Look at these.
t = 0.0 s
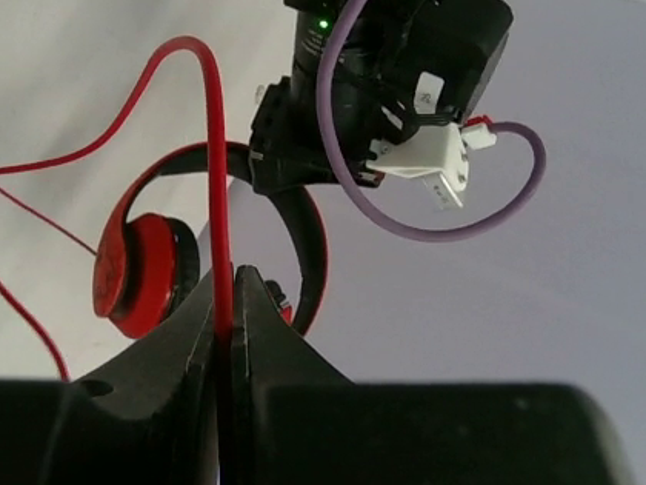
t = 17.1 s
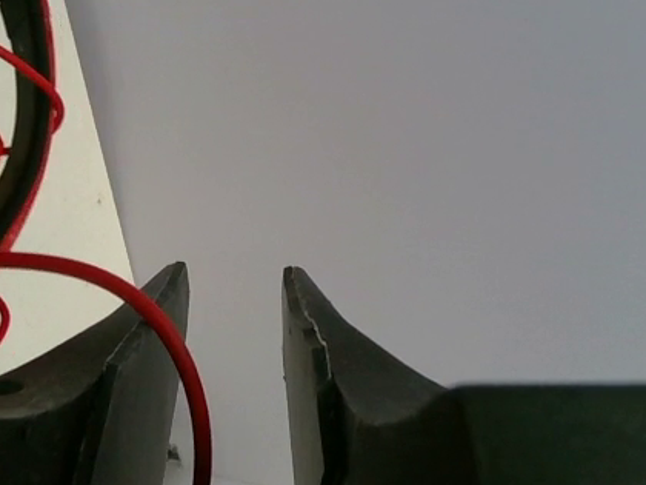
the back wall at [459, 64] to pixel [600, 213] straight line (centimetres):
15.4
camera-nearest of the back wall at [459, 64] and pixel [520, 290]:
back wall at [459, 64]
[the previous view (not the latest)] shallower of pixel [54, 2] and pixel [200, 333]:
pixel [200, 333]
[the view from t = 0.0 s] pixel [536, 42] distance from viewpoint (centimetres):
78.3
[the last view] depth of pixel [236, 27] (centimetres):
48.3
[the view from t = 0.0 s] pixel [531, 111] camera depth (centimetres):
75.4
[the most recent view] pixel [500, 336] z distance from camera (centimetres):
54.5
